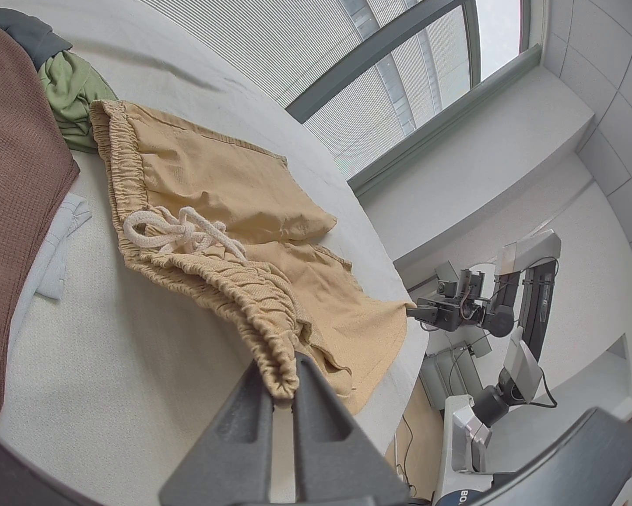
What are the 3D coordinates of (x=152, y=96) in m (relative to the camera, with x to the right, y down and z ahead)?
(-0.242, -0.241, 0.241)

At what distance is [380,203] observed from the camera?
2182 millimetres

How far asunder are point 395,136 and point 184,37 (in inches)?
73.85

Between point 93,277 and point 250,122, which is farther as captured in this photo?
point 250,122

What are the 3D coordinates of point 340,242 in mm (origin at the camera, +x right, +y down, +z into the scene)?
(66, -29, 609)

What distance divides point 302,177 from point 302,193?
5.26 inches

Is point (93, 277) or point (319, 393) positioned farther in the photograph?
point (93, 277)

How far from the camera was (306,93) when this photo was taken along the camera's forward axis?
1.274 m

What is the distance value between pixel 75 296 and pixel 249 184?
11.26 inches

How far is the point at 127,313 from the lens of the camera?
4.95 inches

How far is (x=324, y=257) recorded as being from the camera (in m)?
0.442

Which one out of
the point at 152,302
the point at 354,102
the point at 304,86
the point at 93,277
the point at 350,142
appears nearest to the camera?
the point at 93,277

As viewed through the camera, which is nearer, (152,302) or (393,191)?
(152,302)

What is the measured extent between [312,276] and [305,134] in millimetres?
1083

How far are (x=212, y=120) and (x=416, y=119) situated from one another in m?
2.068

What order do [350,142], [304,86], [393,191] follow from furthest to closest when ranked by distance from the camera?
1. [393,191]
2. [350,142]
3. [304,86]

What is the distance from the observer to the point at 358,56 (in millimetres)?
1126

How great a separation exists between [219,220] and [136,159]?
0.334 feet

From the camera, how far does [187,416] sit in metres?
0.125

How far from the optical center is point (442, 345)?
2.426 meters

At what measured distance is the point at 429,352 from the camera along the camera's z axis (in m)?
2.457

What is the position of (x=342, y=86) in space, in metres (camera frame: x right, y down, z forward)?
(0.205, -1.050, 1.238)

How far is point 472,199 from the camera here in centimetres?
179.4
